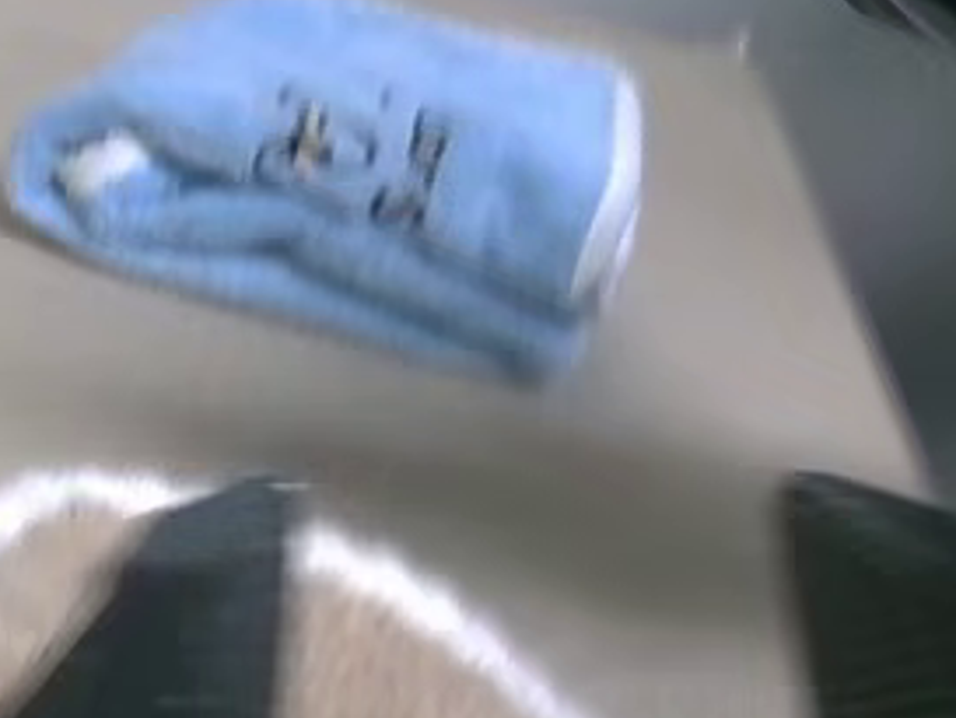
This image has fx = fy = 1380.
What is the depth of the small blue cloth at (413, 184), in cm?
33.3
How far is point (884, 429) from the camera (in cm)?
37.5
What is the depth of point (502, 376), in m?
0.349
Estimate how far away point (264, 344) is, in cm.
33.4
